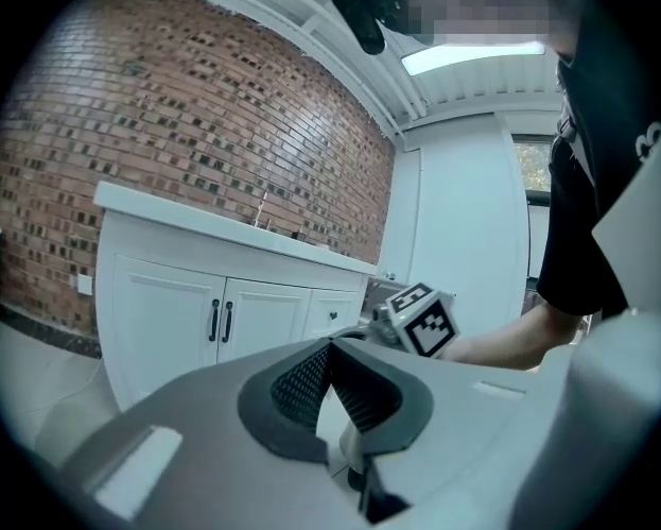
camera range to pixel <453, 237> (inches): 48.1
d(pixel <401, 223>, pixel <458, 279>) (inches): 32.4
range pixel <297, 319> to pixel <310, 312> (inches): 2.2
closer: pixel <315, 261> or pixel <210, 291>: pixel <210, 291>
